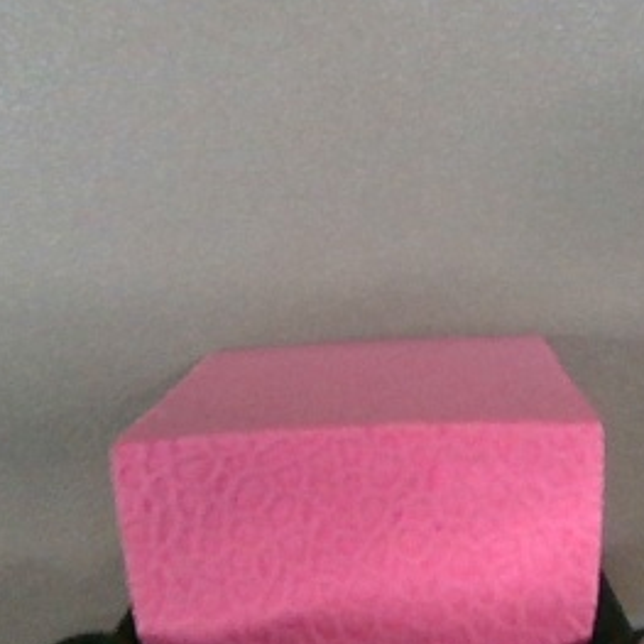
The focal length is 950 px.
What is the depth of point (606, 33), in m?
0.167
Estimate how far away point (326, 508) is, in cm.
11.3
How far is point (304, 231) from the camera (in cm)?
17.0
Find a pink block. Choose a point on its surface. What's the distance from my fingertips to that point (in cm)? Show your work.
Where the fingertips would meet: at (384, 557), depth ≈ 16.4 cm
Pink block: at (361, 520), depth ≈ 11.3 cm
Ahead = object depth - fingertip depth = 11.3 - 16.4 = -5.1 cm
Right of the fingertips ≈ 0.1 cm
Down from the fingertips ≈ -2.3 cm
Total distance = √(ahead² + right² + down²) = √((-5.1)² + 0.1² + (-2.3)²) = 5.6 cm
